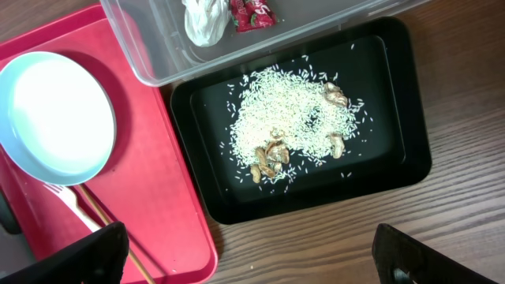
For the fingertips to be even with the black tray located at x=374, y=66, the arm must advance 241 millimetres.
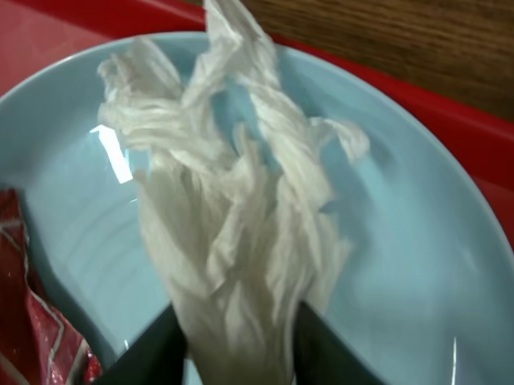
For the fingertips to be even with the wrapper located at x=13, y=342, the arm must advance 10 millimetres.
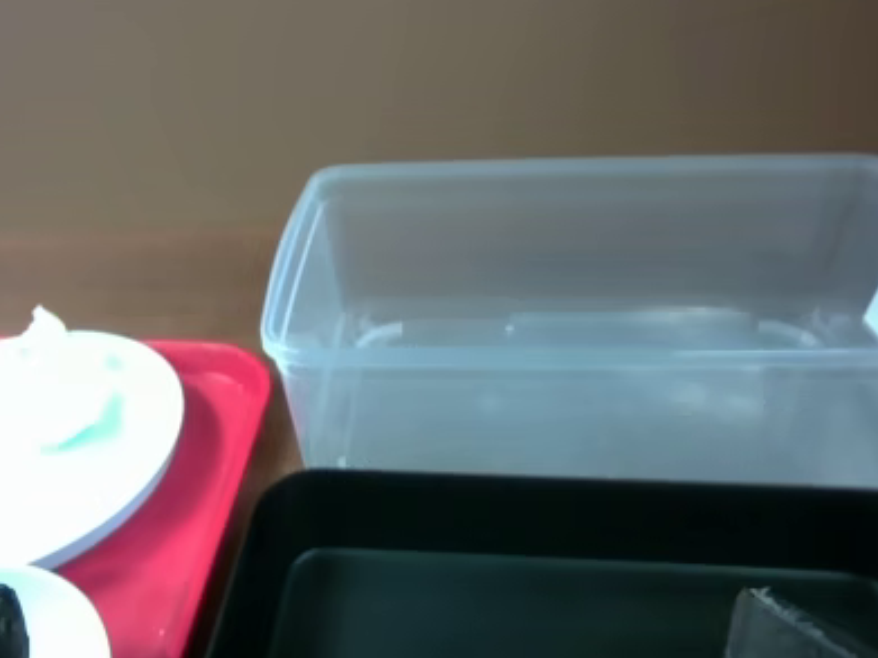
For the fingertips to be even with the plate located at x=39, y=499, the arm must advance 217 millimetres.
